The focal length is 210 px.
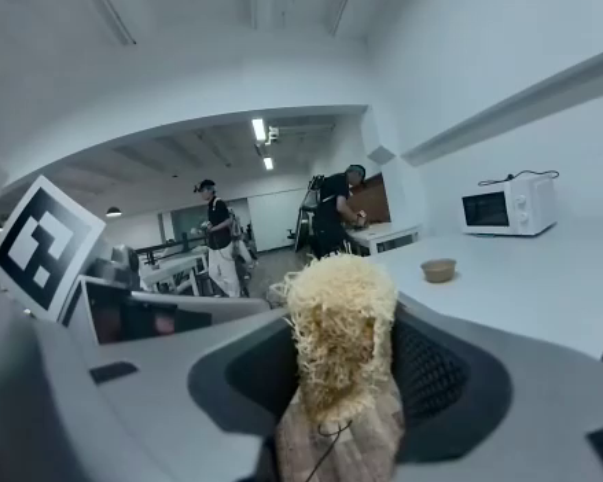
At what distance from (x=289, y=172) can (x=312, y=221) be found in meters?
4.006

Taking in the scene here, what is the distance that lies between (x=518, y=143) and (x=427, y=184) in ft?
3.233

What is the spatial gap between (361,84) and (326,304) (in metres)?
2.533

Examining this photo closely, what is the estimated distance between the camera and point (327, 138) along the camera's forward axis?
168.73 inches

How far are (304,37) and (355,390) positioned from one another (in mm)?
2838

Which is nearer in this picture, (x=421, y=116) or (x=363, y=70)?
(x=421, y=116)

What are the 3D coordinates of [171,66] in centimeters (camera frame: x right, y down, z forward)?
(-148.1, -172.0, 161.8)

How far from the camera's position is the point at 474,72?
74.4 cm

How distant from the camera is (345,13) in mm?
1383

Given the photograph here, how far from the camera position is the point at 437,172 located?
1.547 metres

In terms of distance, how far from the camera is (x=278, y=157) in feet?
18.525

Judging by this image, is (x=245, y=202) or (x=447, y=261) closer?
(x=447, y=261)

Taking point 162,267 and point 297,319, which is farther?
point 162,267

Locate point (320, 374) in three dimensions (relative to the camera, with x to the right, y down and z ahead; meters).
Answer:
(0.007, 0.067, 0.099)

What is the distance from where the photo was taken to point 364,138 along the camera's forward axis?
2.144 m

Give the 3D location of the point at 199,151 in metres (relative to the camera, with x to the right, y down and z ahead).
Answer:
(-2.753, -2.230, 5.048)

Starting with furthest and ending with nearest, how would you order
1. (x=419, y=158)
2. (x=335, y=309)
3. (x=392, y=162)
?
(x=392, y=162)
(x=419, y=158)
(x=335, y=309)

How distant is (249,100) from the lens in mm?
1748

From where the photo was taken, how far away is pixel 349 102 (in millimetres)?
1839

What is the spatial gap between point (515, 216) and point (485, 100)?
812mm

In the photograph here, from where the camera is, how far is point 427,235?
1900mm

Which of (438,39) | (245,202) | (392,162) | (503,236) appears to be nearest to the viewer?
(503,236)

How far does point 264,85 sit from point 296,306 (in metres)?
2.289
